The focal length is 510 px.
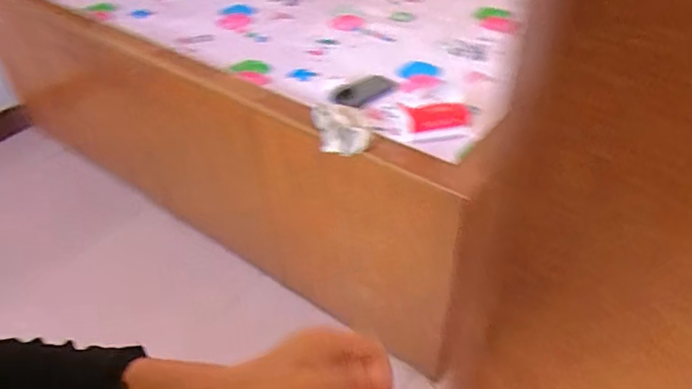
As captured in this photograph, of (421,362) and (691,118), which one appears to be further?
(421,362)

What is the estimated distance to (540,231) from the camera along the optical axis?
0.504ft

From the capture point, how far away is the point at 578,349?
0.642 feet

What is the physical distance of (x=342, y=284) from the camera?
1411mm

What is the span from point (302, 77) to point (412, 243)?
1.574ft

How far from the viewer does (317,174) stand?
118.4cm

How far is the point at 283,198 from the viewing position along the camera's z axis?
53.82 inches

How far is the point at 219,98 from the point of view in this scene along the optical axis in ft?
4.010

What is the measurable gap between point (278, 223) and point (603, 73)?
1.368 m

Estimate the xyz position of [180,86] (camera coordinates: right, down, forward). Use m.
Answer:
(-0.418, -0.274, 1.312)

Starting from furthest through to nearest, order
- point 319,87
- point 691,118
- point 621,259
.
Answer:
point 319,87
point 621,259
point 691,118

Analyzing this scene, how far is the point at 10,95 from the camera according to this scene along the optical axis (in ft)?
6.742

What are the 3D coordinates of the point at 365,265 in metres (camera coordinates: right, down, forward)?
(0.052, 0.184, 1.341)

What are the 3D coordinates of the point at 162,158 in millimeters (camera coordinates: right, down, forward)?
(-601, -119, 1706)

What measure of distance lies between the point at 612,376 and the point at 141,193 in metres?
1.976

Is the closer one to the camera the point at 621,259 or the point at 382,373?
the point at 621,259

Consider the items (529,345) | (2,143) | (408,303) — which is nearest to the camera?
(529,345)

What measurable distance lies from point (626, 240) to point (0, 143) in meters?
2.622

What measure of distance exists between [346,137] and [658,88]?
3.012 ft

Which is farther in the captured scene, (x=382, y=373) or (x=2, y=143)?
(x=2, y=143)

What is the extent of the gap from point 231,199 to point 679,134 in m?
1.473

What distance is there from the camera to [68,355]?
15.22 inches

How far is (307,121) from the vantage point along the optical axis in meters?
1.096
